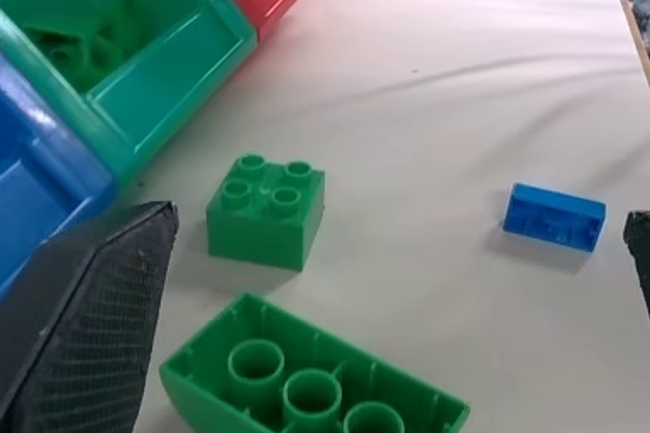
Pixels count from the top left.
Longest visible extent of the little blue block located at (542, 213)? About 3 centimetres
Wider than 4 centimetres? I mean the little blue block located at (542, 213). No
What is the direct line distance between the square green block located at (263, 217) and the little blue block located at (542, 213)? About 10 centimetres
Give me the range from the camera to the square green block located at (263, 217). About 21 centimetres
